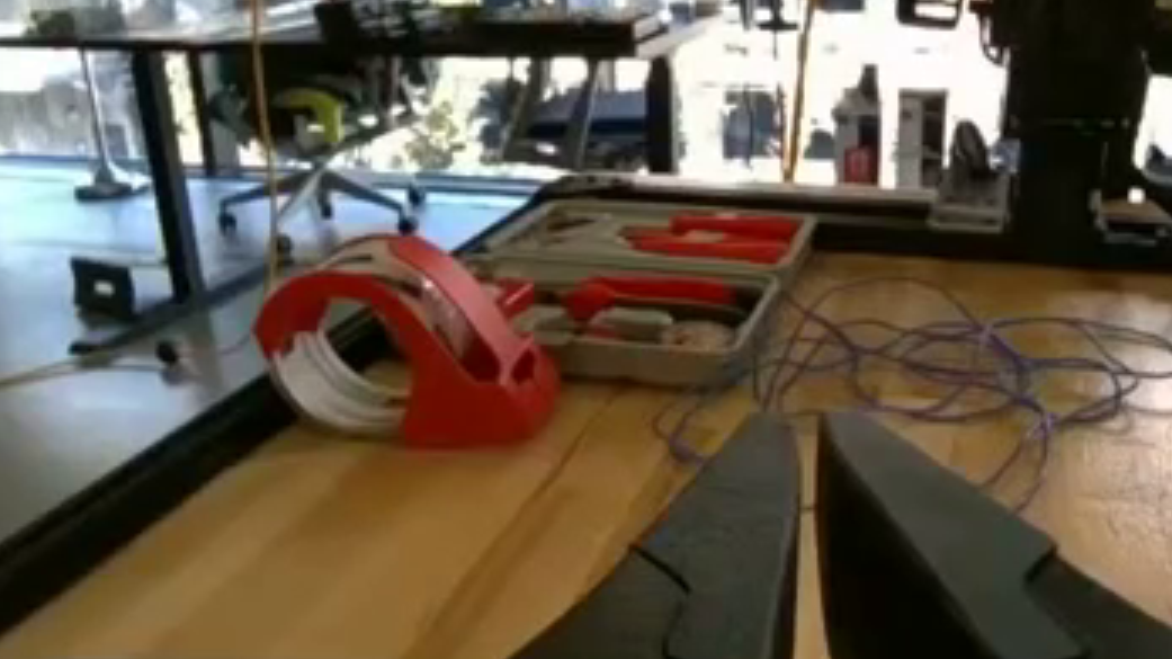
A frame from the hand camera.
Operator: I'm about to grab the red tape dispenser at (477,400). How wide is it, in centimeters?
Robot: 9.1 centimeters or so.
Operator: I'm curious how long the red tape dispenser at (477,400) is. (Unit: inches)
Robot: It's 5.5 inches long.
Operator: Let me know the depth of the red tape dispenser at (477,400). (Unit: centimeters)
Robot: 50.7 centimeters, roughly.
